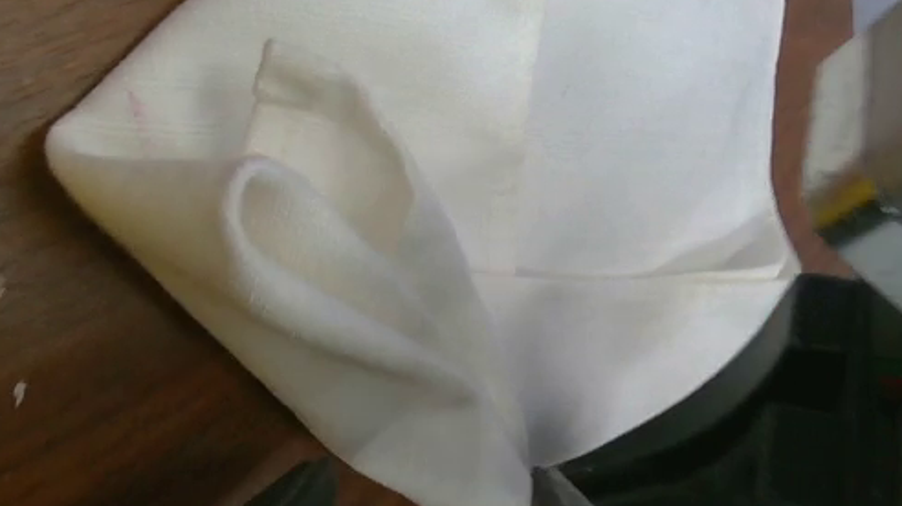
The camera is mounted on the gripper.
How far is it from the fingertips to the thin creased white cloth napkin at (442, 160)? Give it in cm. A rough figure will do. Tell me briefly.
It measures 9cm.
